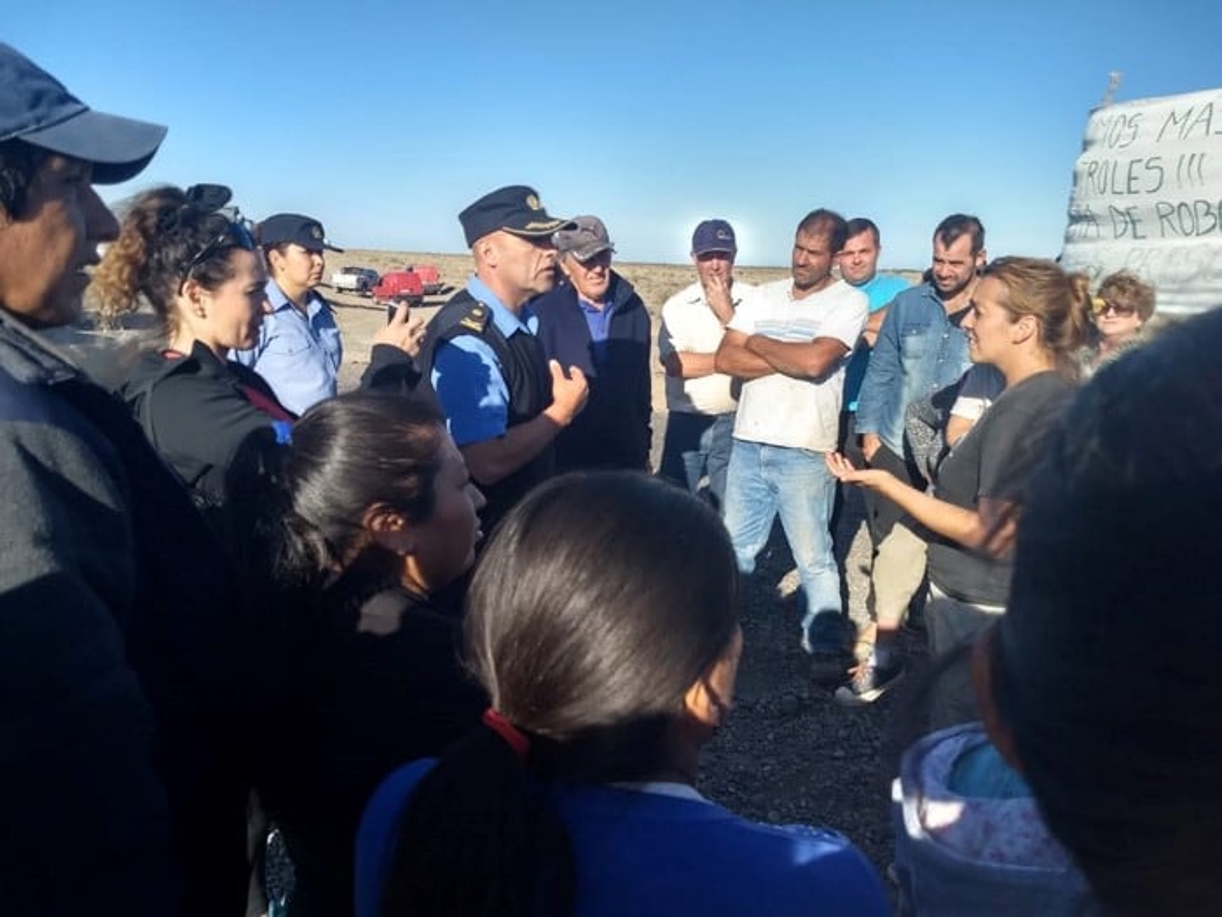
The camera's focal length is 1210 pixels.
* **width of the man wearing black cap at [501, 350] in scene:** 0.43 metres
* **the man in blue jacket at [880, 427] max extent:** 1.67 metres
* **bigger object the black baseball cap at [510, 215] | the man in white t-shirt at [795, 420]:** the man in white t-shirt
